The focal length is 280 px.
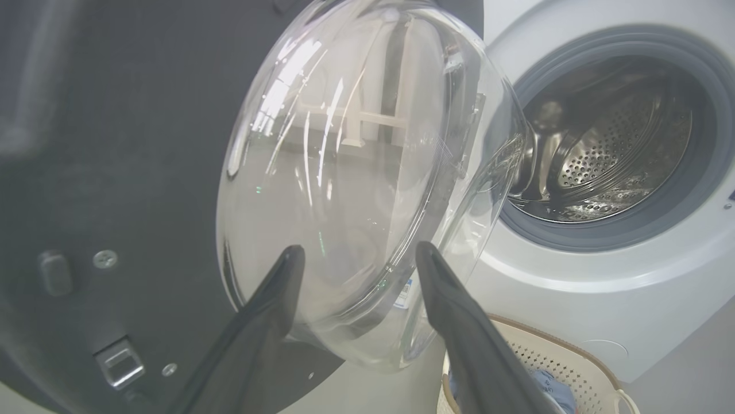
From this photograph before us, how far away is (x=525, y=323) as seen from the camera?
0.548 meters

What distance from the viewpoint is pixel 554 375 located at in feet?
1.709

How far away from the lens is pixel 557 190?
1.443 ft

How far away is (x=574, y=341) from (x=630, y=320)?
102 mm

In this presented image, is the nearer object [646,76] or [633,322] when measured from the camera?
[646,76]

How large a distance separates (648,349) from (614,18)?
53.7 cm

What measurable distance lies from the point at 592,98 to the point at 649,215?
0.690 ft

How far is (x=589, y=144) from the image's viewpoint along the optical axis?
39.5 centimetres

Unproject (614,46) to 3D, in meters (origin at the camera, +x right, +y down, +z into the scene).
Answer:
(0.296, -0.185, 0.319)

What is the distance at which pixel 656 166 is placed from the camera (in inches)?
14.85

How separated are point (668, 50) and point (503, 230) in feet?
1.019

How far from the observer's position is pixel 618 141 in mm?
379

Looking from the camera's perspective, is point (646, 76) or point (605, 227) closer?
point (646, 76)

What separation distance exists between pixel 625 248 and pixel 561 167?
0.170 metres

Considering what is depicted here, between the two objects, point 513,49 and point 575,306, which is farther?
point 575,306

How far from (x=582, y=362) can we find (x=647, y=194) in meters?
0.312

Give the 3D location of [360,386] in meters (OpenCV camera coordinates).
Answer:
(-0.007, 0.345, 0.533)

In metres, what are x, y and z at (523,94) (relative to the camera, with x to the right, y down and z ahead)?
(0.216, -0.146, 0.379)

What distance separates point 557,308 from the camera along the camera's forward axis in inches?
19.89

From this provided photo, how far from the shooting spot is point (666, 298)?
0.427 meters

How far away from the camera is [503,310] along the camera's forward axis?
0.556 meters
